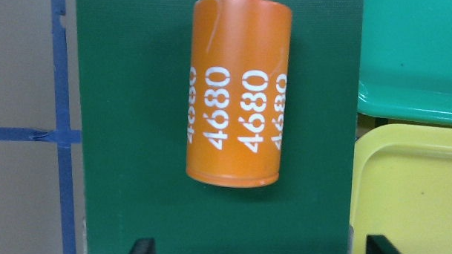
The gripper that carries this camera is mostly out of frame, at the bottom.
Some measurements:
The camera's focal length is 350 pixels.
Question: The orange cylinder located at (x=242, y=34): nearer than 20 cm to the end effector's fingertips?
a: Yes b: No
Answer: a

